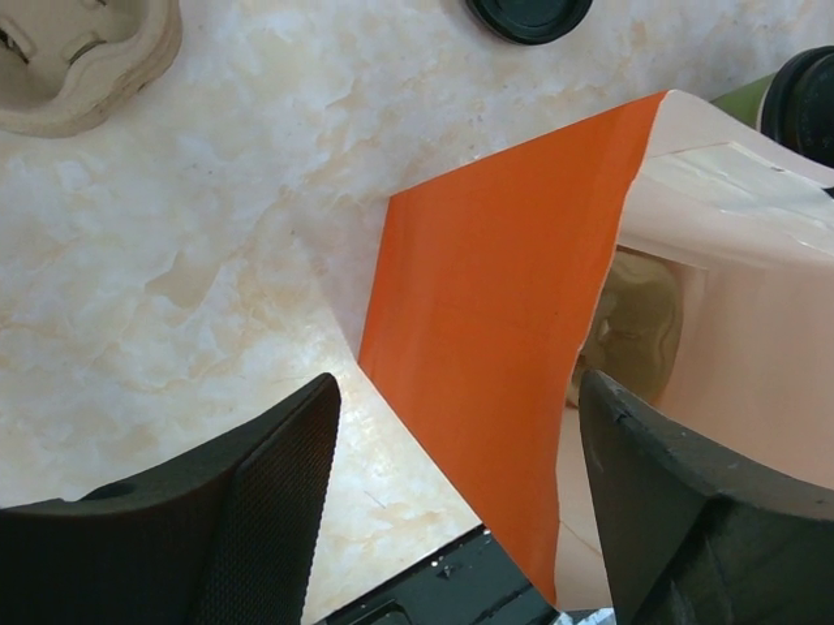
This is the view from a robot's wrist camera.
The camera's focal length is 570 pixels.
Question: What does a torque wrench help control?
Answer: How tightly a bolt is turned

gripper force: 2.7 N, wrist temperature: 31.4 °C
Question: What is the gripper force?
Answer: The gripper force is 2.7 N.

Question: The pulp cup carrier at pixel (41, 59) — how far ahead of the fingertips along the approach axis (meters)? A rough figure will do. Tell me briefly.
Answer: The pulp cup carrier at pixel (41, 59) is 0.19 meters ahead.

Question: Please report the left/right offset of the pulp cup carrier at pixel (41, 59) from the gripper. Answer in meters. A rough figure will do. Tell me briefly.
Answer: About 0.20 meters to the left.

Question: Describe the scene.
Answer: A gripper's two dark fingers reach toward an open orange container with a pale inside, which holds a shiny tan object. It rests on a cream, marble-patterned surface. A molded tan tray, a round black lid and a dark-lidded green item are near the edges of the view, and a black object is at the bottom.

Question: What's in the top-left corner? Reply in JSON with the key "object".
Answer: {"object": "molded pulp tray"}

